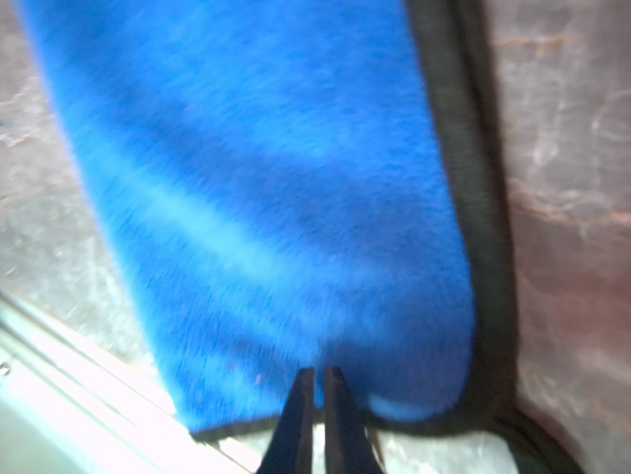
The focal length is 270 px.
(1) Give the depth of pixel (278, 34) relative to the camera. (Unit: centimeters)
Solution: Approximately 7.8 centimeters.
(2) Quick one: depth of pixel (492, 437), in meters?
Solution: It's about 0.093 meters away.
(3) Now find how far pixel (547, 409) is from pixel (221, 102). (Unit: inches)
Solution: 5.5 inches or so.
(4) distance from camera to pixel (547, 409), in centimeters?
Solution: About 8.5 centimeters.
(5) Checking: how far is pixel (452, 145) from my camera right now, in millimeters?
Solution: Looks like 74 millimeters.
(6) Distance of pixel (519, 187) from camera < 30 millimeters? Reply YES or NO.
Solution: NO.
